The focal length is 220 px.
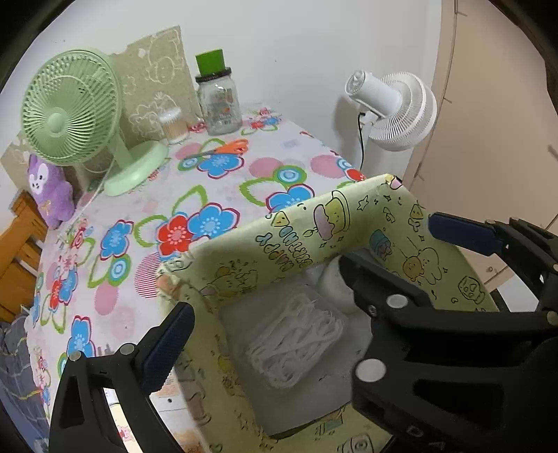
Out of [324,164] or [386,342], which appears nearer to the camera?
[386,342]

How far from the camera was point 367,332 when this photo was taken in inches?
6.91

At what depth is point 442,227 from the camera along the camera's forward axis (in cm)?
11.6

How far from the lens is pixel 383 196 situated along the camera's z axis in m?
0.169

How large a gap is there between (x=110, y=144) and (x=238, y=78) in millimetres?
348

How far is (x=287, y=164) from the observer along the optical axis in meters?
0.324

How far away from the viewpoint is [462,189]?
30.11 inches

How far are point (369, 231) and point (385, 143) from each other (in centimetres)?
51.0

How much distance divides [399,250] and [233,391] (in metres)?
0.179

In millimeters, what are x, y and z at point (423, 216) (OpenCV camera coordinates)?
(109, -20, 138)

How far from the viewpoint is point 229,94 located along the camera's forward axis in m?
0.336

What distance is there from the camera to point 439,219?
0.116m

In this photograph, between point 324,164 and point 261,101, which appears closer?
point 324,164

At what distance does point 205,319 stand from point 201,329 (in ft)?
0.050

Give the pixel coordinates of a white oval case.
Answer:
(333, 284)

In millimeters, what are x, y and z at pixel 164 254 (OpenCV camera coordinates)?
(-152, 15, 248)

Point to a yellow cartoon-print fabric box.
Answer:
[314,223]

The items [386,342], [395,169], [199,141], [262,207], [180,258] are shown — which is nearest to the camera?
[386,342]

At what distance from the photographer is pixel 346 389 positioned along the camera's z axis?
15.0cm
